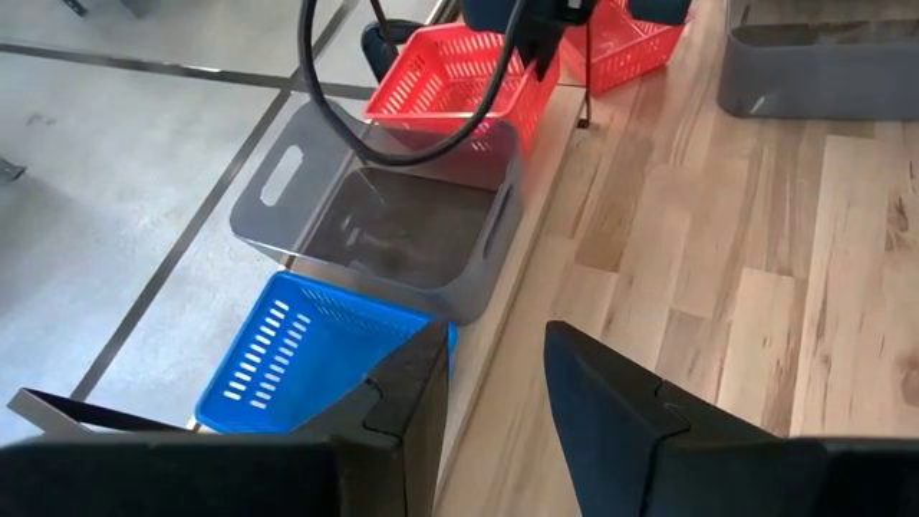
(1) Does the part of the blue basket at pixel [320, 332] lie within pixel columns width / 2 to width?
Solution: No.
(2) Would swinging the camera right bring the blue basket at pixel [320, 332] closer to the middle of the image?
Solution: No.
